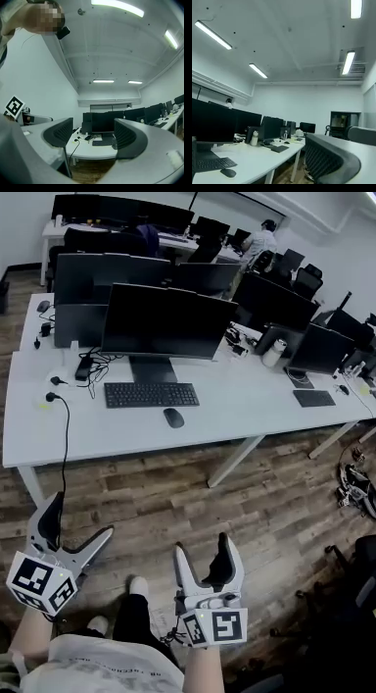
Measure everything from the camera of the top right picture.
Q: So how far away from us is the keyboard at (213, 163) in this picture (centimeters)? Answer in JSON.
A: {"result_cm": 56}
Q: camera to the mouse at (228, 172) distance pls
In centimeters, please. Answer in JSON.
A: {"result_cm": 53}
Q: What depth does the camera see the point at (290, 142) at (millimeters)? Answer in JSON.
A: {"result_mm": 2205}
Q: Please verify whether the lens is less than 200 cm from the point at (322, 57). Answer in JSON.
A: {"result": false}
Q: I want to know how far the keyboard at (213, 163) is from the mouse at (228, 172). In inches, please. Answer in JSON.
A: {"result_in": 6}
